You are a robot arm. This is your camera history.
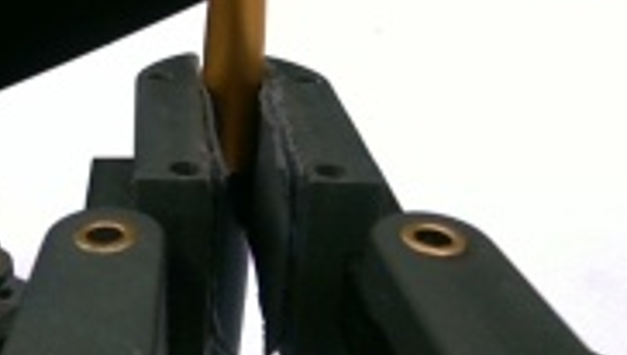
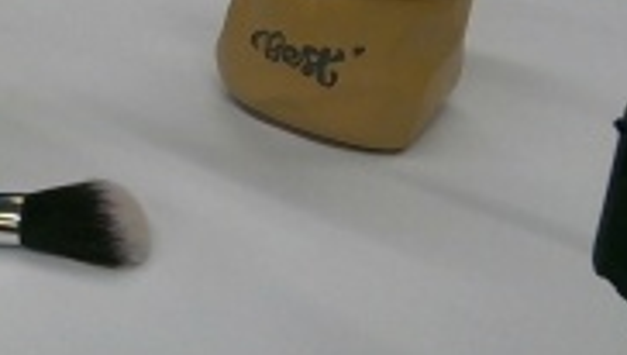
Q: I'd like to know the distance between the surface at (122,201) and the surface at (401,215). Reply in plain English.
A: Estimated: 8.3 centimeters.
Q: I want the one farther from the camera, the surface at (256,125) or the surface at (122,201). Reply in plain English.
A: The surface at (256,125) is more distant.
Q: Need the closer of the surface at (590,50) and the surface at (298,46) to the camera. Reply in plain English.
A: The surface at (298,46), by the look of it.
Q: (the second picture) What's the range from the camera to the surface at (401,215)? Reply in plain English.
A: About 23.5 centimeters.
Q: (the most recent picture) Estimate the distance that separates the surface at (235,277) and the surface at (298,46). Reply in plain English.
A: Best guess: 7.6 centimeters.
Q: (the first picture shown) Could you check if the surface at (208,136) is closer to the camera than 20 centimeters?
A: Yes.
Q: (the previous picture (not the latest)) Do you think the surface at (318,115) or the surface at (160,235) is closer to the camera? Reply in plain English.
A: The surface at (160,235), I think.
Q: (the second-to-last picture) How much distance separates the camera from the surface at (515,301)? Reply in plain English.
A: I'd estimate 6.8 centimeters.
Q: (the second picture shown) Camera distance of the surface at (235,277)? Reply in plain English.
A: About 20.7 centimeters.
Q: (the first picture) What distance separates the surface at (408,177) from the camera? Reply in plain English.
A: About 34.1 centimeters.
